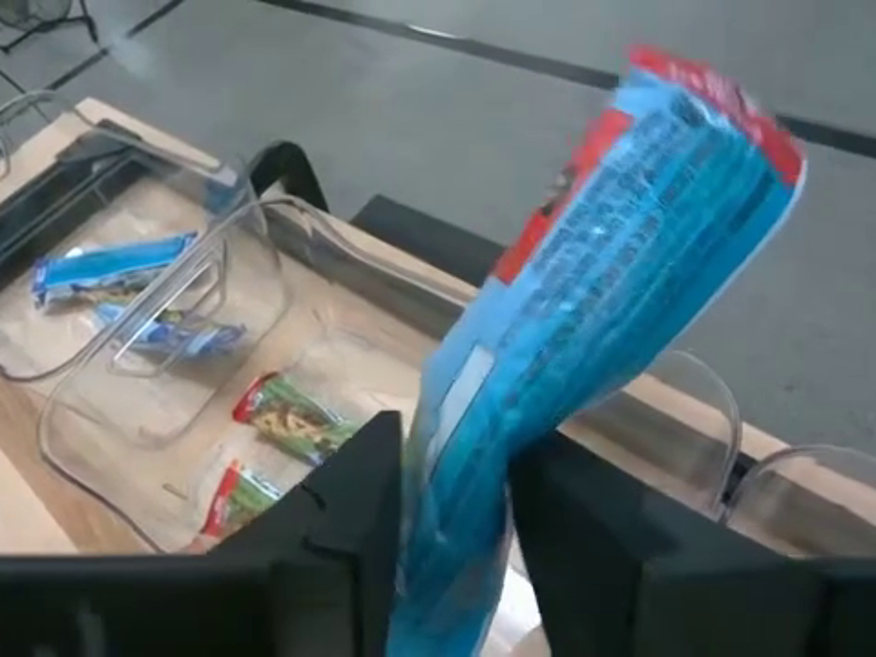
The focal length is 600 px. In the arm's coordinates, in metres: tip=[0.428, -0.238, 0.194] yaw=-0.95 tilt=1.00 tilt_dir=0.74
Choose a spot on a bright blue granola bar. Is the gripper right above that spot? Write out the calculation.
Bright blue granola bar: pixel (597, 312)
Where the gripper would land: (455, 432)
Error right in the picture ≈ 0.023 m
Error up in the picture ≈ 0.001 m
Picture right, in the arm's axes = (cos(yaw), sin(yaw)) = (cos(-0.95), sin(-0.95)) = (0.582, -0.813)
Picture up, in the arm's axes = (-sin(yaw), cos(yaw)) = (0.813, 0.582)
Move = error right * picture right + error up * picture up = 0.023 * (0.582, -0.813) + 0.001 * (0.813, 0.582) = (0.014, -0.018) m
New position = tip + move = (0.428, -0.238) + (0.014, -0.018) = (0.442, -0.256) m
Length of the move = sqrt(0.014^2 + (-0.018)^2) = 0.023 m
Lined up (within 0.02 m)? 0.023 >= 0.02, so no
